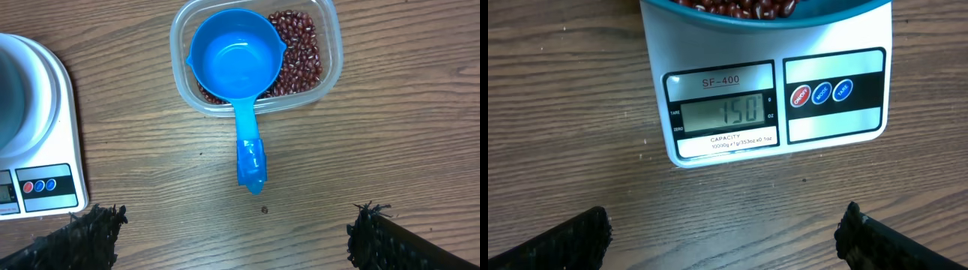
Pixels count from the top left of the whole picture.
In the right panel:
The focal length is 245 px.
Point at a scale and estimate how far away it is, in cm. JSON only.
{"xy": [779, 98], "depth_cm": 15.5}
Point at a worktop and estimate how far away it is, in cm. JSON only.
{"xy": [563, 112], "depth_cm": 16.1}
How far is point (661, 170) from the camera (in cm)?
17.3
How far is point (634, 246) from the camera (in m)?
0.18
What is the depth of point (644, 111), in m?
0.17
